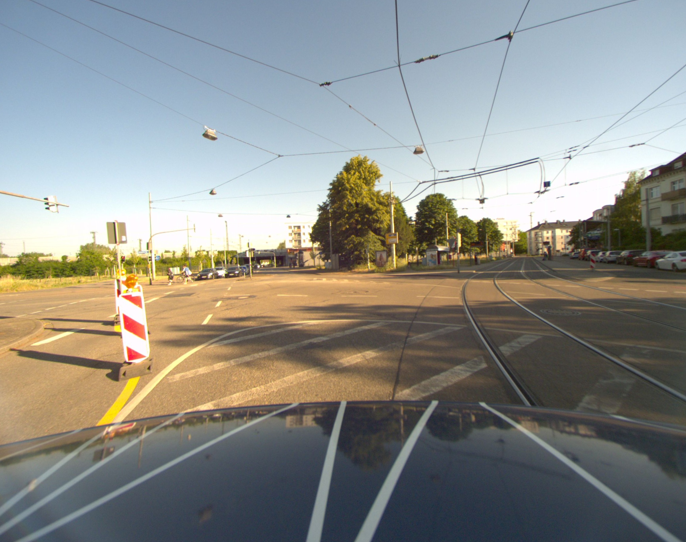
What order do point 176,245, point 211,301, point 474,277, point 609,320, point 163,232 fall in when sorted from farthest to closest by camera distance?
point 176,245
point 163,232
point 474,277
point 211,301
point 609,320

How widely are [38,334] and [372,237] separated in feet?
107

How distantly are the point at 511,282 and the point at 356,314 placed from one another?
441 inches

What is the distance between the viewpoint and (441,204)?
48465 millimetres

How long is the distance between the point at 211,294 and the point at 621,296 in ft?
57.8

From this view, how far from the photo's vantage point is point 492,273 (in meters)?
22.5

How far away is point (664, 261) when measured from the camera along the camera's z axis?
18.9m

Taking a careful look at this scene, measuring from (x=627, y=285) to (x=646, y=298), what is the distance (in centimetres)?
374

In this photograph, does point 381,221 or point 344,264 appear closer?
point 381,221

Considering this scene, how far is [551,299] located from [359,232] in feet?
98.4

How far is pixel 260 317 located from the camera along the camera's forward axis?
828 centimetres

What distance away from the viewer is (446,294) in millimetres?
11438

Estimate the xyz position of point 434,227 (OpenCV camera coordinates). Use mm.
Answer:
(17371, -8317, 51097)

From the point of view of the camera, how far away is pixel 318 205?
127 feet

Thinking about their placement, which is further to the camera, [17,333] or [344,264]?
[344,264]

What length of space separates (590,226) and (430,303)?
96497 millimetres

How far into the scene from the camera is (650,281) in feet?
42.9

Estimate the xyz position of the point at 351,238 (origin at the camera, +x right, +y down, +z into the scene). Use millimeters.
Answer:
(1207, -4401, 36336)

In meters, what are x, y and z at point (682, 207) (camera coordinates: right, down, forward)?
(50.56, -9.50, 39.70)

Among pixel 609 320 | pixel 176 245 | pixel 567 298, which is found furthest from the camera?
pixel 176 245

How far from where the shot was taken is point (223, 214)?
34870 mm

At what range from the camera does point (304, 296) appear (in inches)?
485

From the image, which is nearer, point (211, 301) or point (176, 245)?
point (211, 301)
